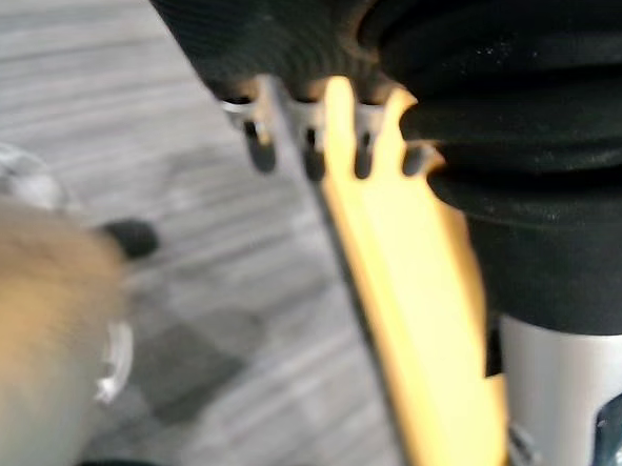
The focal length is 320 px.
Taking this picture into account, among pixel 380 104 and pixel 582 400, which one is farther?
pixel 380 104

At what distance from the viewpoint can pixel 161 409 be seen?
0.495m

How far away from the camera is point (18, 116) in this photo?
458 mm

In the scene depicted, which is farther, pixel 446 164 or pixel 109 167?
pixel 109 167

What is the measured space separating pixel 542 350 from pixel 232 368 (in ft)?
1.752

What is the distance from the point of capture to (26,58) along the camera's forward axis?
47.0 centimetres

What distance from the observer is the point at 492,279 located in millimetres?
84

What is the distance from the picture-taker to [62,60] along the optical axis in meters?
0.486

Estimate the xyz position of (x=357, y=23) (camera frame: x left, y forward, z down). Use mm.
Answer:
(-10, 69, -45)

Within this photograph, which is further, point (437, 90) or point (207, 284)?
point (207, 284)

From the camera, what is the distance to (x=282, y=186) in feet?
1.946

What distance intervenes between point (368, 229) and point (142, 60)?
17.66 inches

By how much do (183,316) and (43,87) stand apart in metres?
0.385

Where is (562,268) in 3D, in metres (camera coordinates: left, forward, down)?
(-0.055, 0.067, 0.008)

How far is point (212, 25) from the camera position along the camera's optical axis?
0.267ft

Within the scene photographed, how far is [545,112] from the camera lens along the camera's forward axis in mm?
50

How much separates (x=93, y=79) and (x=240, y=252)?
1.112 feet

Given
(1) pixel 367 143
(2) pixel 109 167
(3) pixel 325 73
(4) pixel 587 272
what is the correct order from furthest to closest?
(2) pixel 109 167 → (1) pixel 367 143 → (3) pixel 325 73 → (4) pixel 587 272

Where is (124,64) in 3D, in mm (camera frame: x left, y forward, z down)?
(288, 516, -261)

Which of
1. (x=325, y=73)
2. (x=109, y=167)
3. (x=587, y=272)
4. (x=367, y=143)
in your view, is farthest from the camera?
(x=109, y=167)

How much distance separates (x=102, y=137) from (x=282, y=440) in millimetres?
579

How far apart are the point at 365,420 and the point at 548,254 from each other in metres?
0.673

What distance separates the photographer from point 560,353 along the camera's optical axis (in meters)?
0.078
